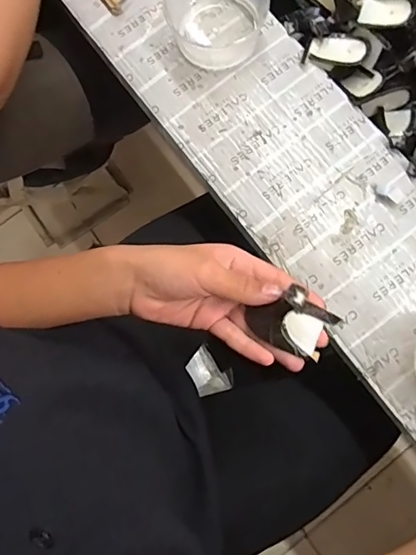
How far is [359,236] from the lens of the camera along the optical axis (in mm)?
513

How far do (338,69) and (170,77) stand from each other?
0.704 feet

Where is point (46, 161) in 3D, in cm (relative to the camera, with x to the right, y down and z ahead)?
(-26.5, -19.4, 74.3)

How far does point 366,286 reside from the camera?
50.9 cm

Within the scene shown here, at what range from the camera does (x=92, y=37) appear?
0.555 metres

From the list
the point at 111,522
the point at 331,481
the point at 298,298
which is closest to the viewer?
the point at 111,522

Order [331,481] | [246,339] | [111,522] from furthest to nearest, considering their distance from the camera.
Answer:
1. [331,481]
2. [246,339]
3. [111,522]

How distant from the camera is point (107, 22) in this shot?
54.8cm

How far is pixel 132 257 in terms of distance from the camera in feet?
1.248

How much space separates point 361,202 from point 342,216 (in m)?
0.028

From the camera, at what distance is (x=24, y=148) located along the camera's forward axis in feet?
2.302

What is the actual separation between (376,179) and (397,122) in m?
0.080

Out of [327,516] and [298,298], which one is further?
[327,516]

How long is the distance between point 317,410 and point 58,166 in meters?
0.783

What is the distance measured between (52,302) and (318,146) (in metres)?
0.338

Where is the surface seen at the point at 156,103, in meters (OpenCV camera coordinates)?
(-0.064, -0.216, 0.543)

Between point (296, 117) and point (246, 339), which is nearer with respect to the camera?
point (246, 339)

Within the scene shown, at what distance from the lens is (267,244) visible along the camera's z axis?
52.0 centimetres

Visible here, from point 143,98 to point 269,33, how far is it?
0.178 m

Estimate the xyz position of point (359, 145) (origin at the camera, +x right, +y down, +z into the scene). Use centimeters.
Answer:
(17.8, -15.6, 52.0)

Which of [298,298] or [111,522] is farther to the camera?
[298,298]

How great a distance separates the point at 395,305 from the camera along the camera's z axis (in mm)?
506

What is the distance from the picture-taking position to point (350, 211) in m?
0.516
